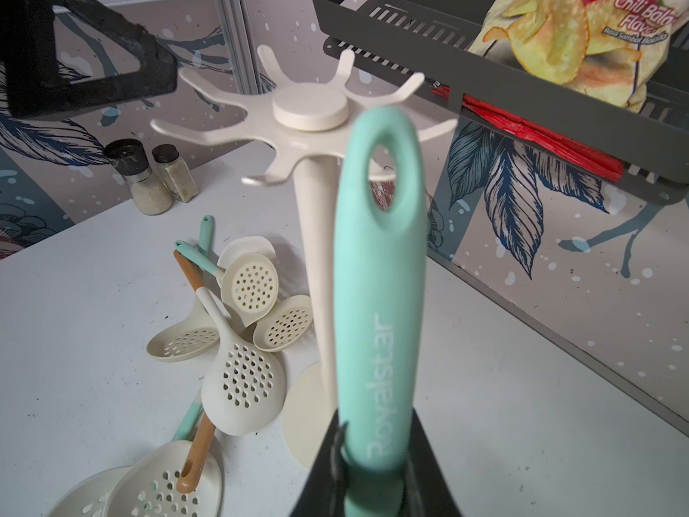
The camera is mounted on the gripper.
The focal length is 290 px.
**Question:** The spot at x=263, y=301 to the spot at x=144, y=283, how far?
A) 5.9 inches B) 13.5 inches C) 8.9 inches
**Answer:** C

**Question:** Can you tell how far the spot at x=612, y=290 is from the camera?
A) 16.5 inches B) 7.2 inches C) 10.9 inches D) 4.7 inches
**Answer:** A

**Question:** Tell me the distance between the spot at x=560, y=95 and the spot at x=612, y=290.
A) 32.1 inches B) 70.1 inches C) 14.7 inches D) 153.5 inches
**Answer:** C

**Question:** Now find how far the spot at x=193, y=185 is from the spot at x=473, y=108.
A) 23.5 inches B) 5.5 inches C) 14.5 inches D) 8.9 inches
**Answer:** A

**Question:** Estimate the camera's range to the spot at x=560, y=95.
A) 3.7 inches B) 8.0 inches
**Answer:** B

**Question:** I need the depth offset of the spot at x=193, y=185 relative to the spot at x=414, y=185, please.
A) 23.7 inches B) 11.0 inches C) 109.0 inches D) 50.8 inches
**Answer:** A

